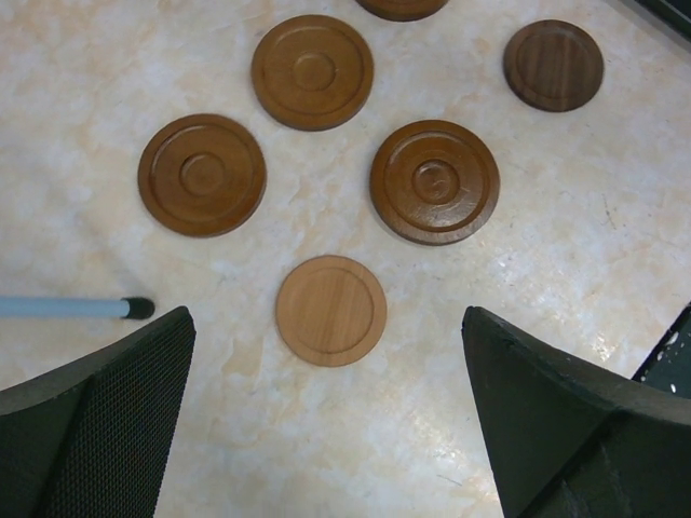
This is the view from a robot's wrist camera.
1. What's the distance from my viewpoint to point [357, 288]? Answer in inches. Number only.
15.1
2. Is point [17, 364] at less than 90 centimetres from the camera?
Yes
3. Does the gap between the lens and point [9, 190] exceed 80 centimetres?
No
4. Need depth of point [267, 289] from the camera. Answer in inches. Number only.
15.2
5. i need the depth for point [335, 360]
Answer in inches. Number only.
14.6
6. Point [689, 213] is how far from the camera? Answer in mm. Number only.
408
